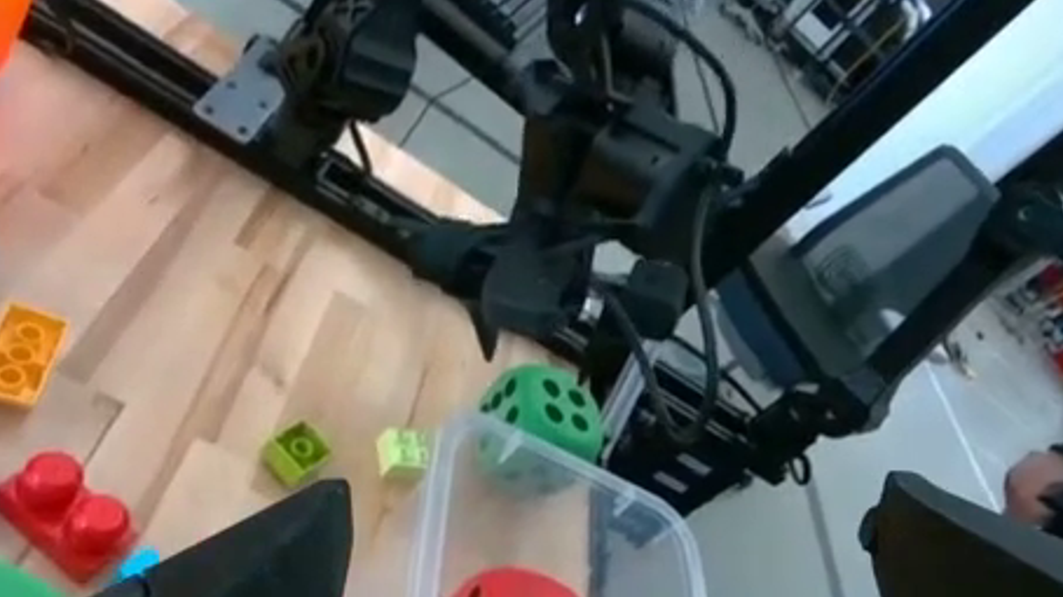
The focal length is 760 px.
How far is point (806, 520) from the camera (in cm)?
253.8
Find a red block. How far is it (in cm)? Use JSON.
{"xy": [73, 520], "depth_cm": 37.0}
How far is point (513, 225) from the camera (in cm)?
48.3
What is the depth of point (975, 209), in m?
2.110
